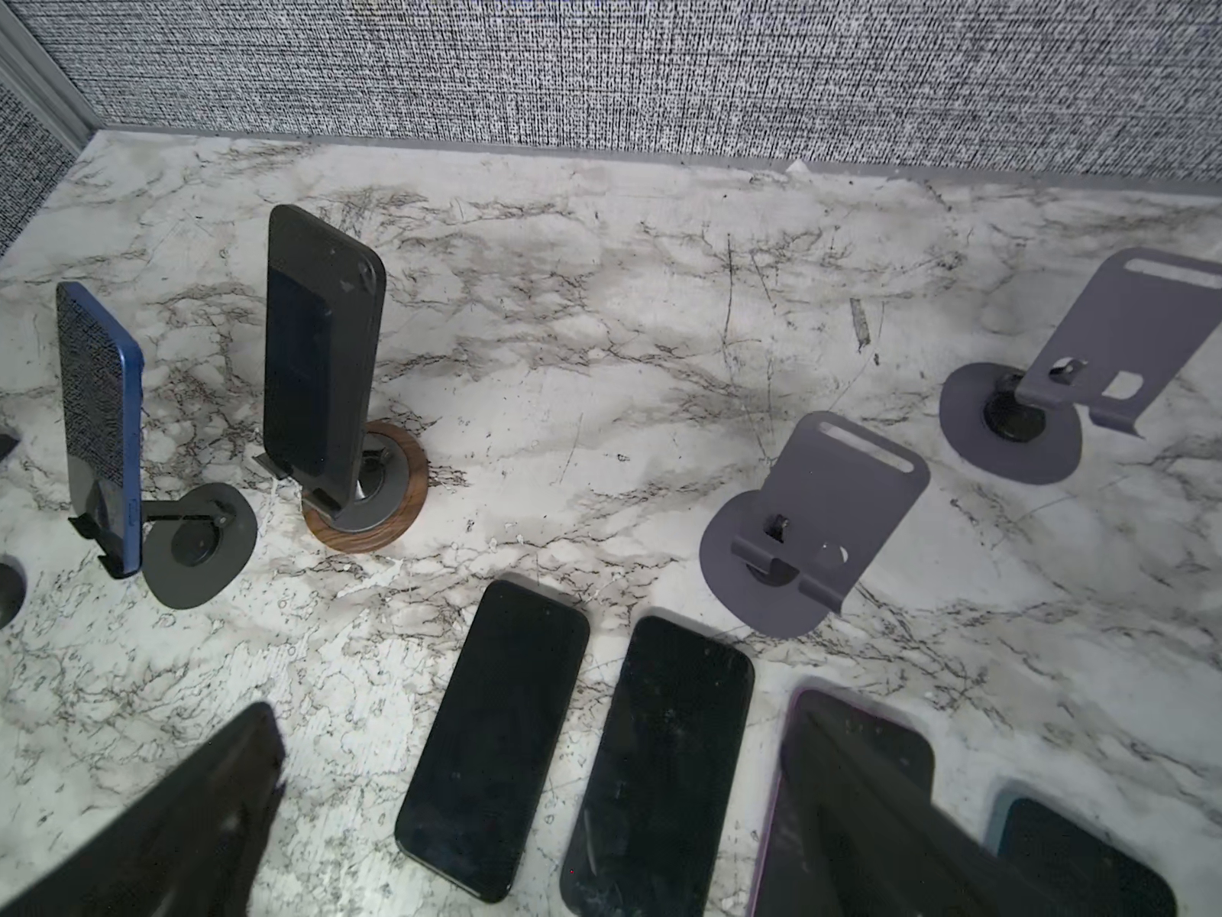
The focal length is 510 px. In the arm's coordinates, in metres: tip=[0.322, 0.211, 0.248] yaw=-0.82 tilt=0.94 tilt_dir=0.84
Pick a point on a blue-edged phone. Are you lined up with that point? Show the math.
Blue-edged phone: at (101, 358)
Going straight down, the gripper lands at: (585, 733)
Offset right in the image ≈ -0.226 m
Offset up in the image ≈ 0.148 m
Image right, in the arm's axes = (cos(yaw), sin(yaw)) = (cos(-0.82), sin(-0.82)) = (0.682, -0.731)
Image up, in the arm's axes = (-sin(yaw), cos(yaw)) = (0.731, 0.682)
Move = offset right × image right + offset up × image up = -0.226 × (0.682, -0.731) + 0.148 × (0.731, 0.682) = (-0.046, 0.266) m
New position = tip + move = (0.322, 0.211) + (-0.046, 0.266) = (0.276, 0.477) m
Length of the move = √((-0.046)² + 0.266²) = 0.270 m
Lined up (within 0.02 m)? 0.270 ≥ 0.02, so no
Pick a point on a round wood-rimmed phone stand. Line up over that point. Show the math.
Round wood-rimmed phone stand: at (355, 542)
Going straight down, the gripper lands at: (585, 733)
Offset right in the image ≈ -0.157 m
Offset up in the image ≈ 0.108 m
Image right, in the arm's axes = (cos(yaw), sin(yaw)) = (cos(-0.82), sin(-0.82)) = (0.682, -0.731)
Image up, in the arm's axes = (-sin(yaw), cos(yaw)) = (0.731, 0.682)
Move = offset right × image right + offset up × image up = -0.157 × (0.682, -0.731) + 0.108 × (0.731, 0.682) = (-0.028, 0.188) m
New position = tip + move = (0.322, 0.211) + (-0.028, 0.188) = (0.294, 0.399) m
Length of the move = √((-0.028)² + 0.188²) = 0.190 m
Lined up before moving (within 0.02 m)? 0.190 ≥ 0.02, so no
